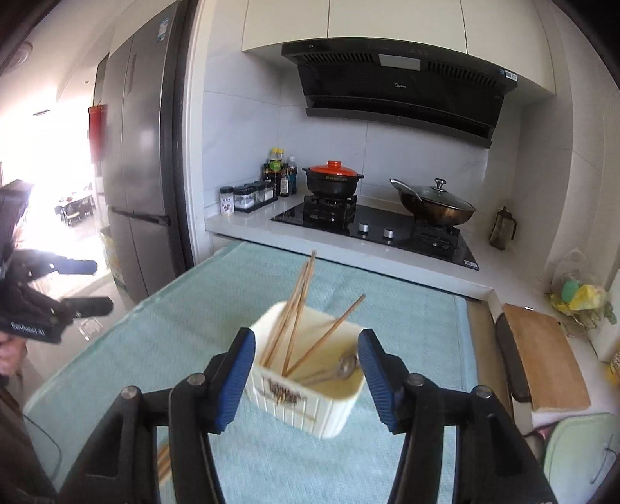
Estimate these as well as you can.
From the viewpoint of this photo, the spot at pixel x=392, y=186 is 112.1 centimetres away.
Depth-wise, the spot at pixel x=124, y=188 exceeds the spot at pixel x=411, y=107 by 15.4 centimetres.
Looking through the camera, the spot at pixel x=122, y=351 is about 35.2 centimetres away.
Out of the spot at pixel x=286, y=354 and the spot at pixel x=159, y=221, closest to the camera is the spot at pixel x=286, y=354.
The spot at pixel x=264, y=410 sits 30.4 centimetres from the camera.
